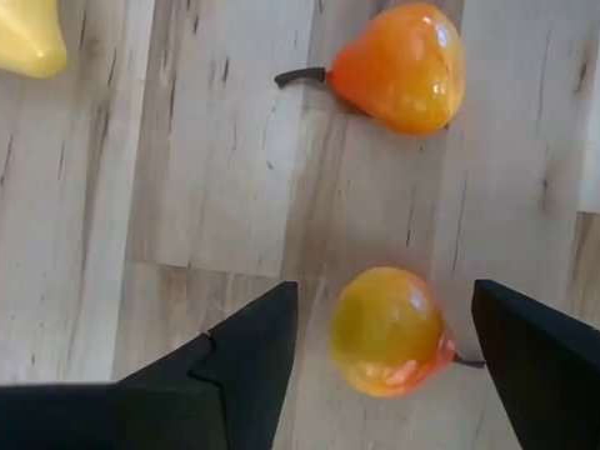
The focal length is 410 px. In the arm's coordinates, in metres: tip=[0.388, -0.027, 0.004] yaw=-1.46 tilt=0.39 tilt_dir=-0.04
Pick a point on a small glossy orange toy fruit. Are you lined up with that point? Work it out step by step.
Small glossy orange toy fruit: pixel (386, 330)
Where the gripper would land: (393, 292)
Gap right in the picture ≈ -0.003 m
Gap up in the picture ≈ -0.008 m
Picture right, in the arm's axes = (cos(yaw), sin(yaw)) = (cos(-1.46), sin(-1.46)) = (0.111, -0.994)
Picture up, in the arm's axes = (-sin(yaw), cos(yaw)) = (0.994, 0.111)
Move = gap right × picture right + gap up × picture up = -0.003 × (0.111, -0.994) + (-0.008) × (0.994, 0.111) = (-0.008, 0.002) m
Target = tip + move = (0.388, -0.027) + (-0.008, 0.002) = (0.380, -0.025) m
Length of the move = √((-0.008)² + 0.002²) = 0.008 m
Lined up (within 0.02 m)? 0.008 < 0.02, so yes
